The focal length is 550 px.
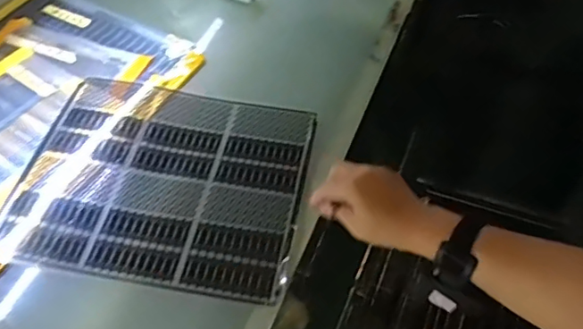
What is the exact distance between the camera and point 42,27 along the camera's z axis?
103.2 cm

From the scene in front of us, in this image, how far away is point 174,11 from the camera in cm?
134.0

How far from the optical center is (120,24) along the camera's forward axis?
3.425ft

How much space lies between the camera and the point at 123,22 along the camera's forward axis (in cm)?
104.6

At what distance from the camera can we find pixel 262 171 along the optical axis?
853mm

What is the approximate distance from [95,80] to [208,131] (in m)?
0.227

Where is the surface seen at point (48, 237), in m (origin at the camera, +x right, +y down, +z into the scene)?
(-0.334, 0.100, 0.763)

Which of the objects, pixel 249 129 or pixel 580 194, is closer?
pixel 249 129

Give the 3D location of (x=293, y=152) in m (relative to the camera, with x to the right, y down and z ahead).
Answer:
(0.003, -0.019, 0.879)

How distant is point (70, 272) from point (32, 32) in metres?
0.512

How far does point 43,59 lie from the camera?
38.53 inches

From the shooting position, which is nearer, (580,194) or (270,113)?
(270,113)

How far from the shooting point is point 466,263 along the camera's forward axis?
1.670 ft

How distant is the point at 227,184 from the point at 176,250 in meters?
0.128

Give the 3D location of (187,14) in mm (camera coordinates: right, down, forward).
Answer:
(-251, -363, 1334)

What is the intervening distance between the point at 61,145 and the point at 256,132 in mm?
305

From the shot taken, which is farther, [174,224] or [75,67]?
[75,67]

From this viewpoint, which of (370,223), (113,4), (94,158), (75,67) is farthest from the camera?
(113,4)

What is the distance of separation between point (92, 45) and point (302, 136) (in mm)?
438

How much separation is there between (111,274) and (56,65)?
1.402 feet

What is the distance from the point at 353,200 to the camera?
56.8 centimetres

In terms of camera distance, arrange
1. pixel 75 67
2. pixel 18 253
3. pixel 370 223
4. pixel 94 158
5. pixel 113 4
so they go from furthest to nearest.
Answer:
pixel 113 4, pixel 75 67, pixel 94 158, pixel 18 253, pixel 370 223

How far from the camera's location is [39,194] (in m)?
0.805
